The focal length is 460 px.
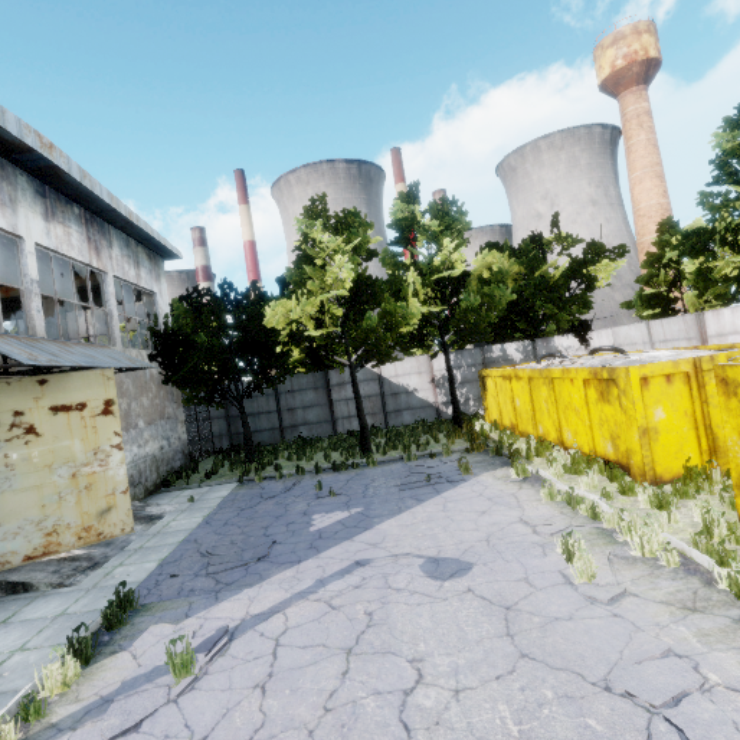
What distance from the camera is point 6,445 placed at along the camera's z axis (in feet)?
30.0

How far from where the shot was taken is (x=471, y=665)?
521 cm

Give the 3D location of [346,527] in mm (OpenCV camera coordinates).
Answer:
(-557, 3485, 10251)

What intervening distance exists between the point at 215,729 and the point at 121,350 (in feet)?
45.4

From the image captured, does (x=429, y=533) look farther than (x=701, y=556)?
Yes

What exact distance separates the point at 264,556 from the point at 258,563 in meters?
0.20

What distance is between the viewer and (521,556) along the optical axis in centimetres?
777

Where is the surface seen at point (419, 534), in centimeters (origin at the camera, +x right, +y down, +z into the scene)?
(95, 327, 928)

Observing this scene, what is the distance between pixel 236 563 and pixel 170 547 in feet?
8.00

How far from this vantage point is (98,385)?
10252 mm

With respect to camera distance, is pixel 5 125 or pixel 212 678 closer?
pixel 212 678

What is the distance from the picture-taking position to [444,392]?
84.9 feet

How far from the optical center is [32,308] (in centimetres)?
1132

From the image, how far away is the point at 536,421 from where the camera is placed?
16.1 m

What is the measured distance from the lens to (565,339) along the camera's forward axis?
26.2 metres

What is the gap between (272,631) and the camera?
637 cm

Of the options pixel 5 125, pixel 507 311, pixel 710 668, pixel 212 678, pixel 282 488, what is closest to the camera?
pixel 710 668

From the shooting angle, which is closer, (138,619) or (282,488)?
(138,619)

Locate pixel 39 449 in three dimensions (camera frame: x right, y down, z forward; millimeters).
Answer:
(-7078, 1711, 9482)

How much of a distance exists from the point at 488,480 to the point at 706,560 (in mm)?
6108

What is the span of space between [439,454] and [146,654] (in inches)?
478

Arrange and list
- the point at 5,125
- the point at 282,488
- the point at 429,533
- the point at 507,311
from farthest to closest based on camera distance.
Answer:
the point at 507,311, the point at 282,488, the point at 5,125, the point at 429,533

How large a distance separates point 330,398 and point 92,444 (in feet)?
52.0
